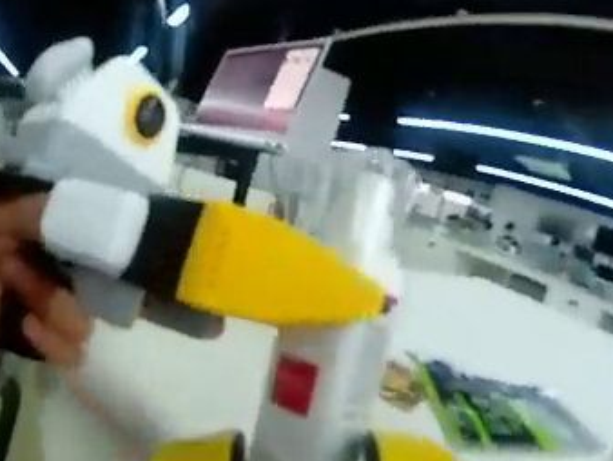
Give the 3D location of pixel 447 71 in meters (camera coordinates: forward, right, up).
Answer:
(3.929, 1.606, 1.869)

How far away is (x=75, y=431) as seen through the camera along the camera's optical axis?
13.7cm

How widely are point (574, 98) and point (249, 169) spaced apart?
3.853 m

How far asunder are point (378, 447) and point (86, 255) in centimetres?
9.9

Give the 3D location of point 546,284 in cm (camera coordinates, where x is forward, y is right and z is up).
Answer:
(213.9, 159.0, -31.5)

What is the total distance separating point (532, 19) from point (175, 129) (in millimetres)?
3137

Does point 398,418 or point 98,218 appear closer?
point 98,218

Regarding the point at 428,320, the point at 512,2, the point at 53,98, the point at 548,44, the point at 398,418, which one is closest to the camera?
the point at 53,98

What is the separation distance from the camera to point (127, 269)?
9.3cm

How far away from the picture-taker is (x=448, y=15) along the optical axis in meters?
2.800

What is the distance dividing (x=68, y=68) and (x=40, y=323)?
0.394 feet

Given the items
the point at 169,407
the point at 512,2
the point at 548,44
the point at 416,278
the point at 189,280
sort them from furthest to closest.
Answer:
1. the point at 548,44
2. the point at 512,2
3. the point at 416,278
4. the point at 169,407
5. the point at 189,280

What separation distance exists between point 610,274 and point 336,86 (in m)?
4.527

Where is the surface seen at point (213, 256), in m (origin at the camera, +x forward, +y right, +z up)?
(0.086, -0.022, -0.006)

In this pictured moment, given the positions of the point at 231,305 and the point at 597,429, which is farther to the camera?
the point at 597,429

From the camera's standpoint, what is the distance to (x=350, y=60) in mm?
4619

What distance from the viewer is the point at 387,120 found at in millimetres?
5459

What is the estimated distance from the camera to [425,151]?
17.754 ft

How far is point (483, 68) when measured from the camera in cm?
349.5

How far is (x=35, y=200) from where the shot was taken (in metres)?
0.109

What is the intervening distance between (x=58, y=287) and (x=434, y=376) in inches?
11.66

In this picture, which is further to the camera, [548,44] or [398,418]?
[548,44]

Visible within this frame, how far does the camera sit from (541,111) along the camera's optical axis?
3.654 metres
